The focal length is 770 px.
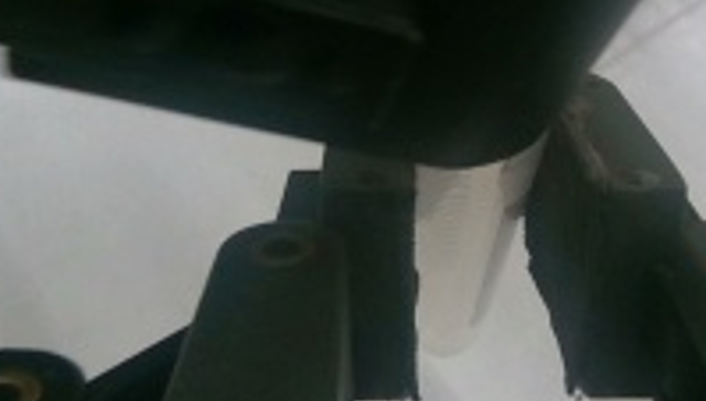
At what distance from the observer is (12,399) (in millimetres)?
70

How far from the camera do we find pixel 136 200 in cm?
21.4

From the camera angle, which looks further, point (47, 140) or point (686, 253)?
point (47, 140)

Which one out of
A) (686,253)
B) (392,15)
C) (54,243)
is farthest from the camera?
(54,243)

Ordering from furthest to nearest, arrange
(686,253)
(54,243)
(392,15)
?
1. (54,243)
2. (686,253)
3. (392,15)

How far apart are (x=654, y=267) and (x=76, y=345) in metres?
0.149

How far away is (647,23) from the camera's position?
0.232 metres

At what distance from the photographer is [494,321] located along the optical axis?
0.188 m

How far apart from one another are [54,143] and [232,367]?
0.589ft

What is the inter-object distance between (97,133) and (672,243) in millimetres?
182

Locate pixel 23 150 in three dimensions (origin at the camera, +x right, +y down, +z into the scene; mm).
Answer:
(-93, -15, 227)

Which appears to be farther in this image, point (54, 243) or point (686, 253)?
point (54, 243)

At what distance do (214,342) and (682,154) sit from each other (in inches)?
6.87

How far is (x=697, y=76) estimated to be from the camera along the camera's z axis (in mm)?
221

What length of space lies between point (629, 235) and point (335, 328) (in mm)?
36

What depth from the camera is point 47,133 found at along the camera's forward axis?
22.9cm

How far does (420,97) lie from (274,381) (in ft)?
0.094

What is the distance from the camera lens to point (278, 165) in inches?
8.54

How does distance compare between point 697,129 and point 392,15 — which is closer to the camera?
point 392,15

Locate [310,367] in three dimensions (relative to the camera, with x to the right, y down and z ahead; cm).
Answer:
(-0.3, 1.4, 6.7)

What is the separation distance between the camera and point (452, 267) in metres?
0.118

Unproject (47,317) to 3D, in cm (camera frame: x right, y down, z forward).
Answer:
(-7.4, 2.8, 19.8)

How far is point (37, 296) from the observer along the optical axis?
202mm
